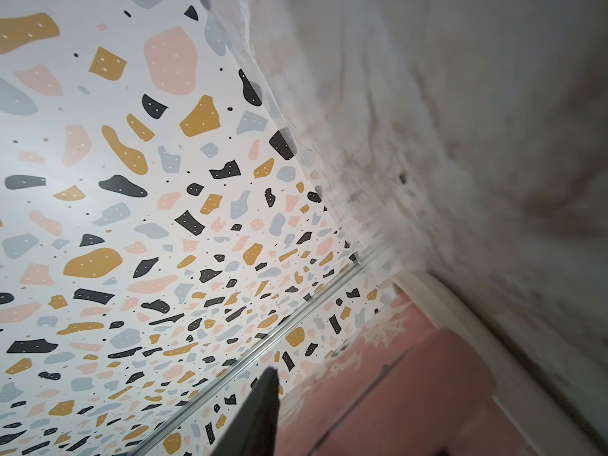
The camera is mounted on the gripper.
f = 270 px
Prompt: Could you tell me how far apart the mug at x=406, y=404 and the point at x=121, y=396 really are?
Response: 33.7 in

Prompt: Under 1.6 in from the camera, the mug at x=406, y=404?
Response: no

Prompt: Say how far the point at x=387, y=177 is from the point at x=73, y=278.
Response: 19.5 in

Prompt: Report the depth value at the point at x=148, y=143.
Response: 13.5 in

